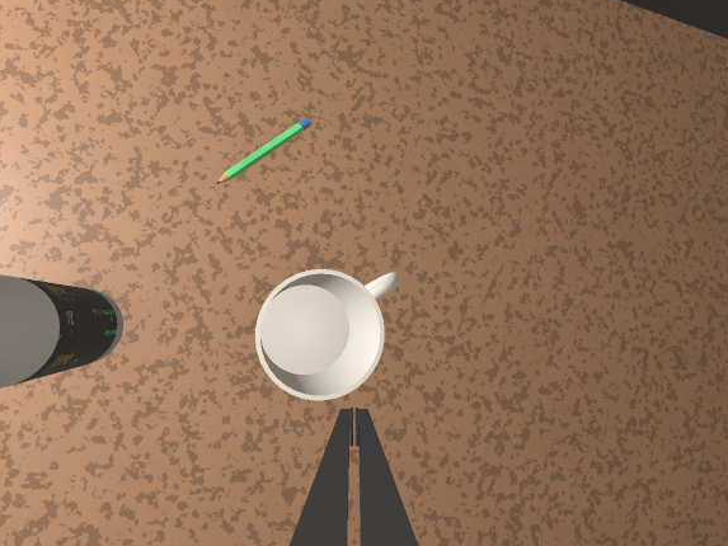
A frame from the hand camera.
Operator: What depth would a depth sensor at the camera report for the bottle near <28, 329>?
Robot: 19.8cm
Operator: Let me check the distance from the pencil near <264, 150> to the mug near <322, 333>.
Robot: 16.7cm
Operator: What's the depth of the pencil near <264, 150> in this frame?
Robot: 36.0cm
Operator: Tell me how far into the scene pixel <566, 175> sits, measured from the camera.
Robot: 44.5cm
Operator: What's the z-distance of the mug near <322, 333> from the camera?
Robot: 36.0cm
